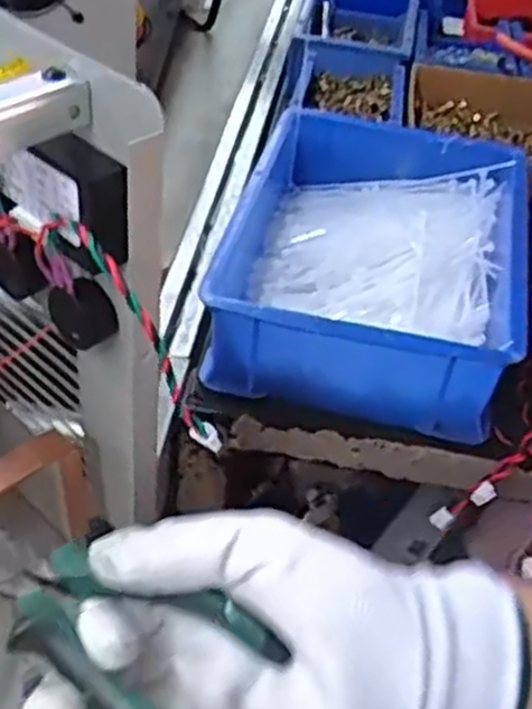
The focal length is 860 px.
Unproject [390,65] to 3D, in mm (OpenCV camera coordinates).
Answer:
(125, -293, 900)

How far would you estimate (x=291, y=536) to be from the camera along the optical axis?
29.2cm

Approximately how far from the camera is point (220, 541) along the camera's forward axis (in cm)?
28.9

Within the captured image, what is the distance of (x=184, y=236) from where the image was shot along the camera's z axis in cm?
76.9

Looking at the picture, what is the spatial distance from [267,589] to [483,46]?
0.879 m

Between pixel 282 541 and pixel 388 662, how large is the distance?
58 mm

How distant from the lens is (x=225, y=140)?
0.927 metres

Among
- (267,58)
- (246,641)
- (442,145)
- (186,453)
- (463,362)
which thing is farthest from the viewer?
(267,58)

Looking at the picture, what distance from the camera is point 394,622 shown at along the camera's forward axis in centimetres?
30.0

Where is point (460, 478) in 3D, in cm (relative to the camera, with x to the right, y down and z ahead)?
(13.5, 8.7, 60.4)

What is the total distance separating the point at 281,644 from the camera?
293 millimetres

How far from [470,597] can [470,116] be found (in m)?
0.690

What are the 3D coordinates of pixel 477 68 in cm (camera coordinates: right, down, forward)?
(21.6, -29.3, 91.6)

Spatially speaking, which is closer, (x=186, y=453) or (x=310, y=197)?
(x=186, y=453)

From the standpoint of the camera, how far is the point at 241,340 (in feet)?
1.868

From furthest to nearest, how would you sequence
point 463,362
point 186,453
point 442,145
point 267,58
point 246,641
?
point 267,58, point 442,145, point 186,453, point 463,362, point 246,641

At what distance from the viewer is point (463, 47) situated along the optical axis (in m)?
1.049

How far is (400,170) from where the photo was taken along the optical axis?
0.766 m

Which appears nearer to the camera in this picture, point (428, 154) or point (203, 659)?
point (203, 659)

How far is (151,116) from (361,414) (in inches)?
13.74

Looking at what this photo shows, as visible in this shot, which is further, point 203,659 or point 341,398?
point 341,398

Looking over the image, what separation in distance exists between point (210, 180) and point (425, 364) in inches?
15.45
